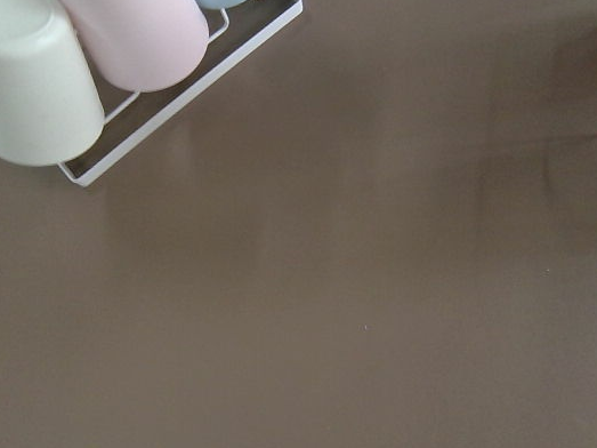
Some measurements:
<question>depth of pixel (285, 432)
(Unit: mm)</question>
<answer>It's about 375 millimeters away.</answer>
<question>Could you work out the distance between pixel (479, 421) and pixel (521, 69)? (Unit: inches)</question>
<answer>Approximately 10.5 inches.</answer>
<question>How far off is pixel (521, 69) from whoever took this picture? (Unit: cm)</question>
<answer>I'd say 42.0 centimeters.</answer>
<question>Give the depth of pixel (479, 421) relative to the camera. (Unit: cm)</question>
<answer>It's 36.2 centimeters away.</answer>
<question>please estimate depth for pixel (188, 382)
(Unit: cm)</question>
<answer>39.2 centimeters from the camera.</answer>
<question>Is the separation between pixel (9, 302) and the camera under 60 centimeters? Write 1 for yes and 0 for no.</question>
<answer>1</answer>
